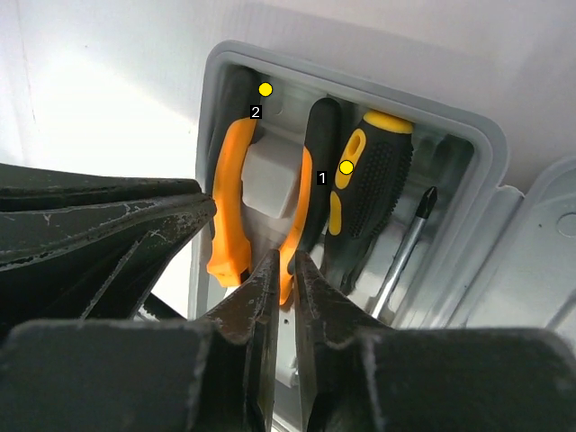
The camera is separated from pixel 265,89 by 15 cm.
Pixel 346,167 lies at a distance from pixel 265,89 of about 5 cm.
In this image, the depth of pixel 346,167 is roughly 13 cm.
